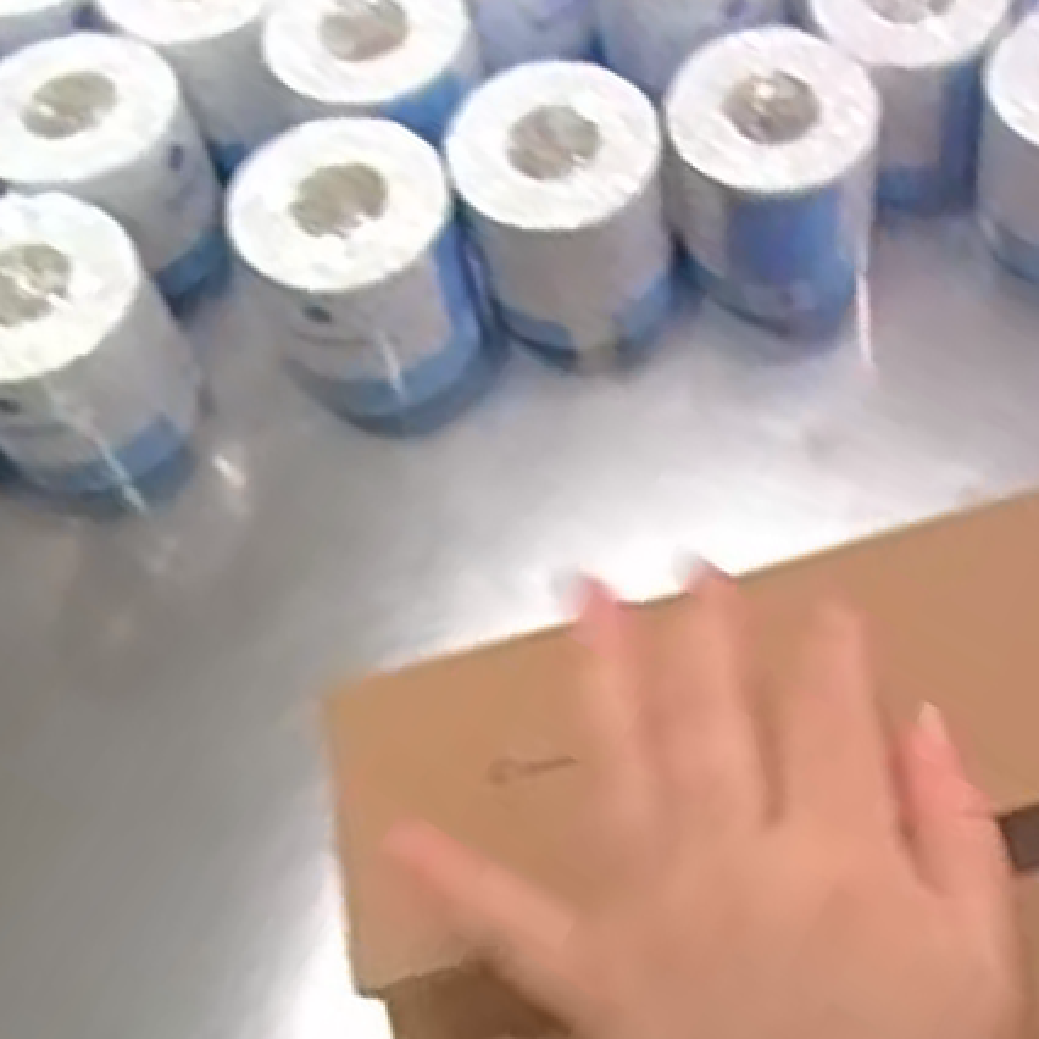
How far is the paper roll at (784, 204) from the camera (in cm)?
92.8
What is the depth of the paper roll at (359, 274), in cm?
90.5
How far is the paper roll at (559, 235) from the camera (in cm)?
92.1
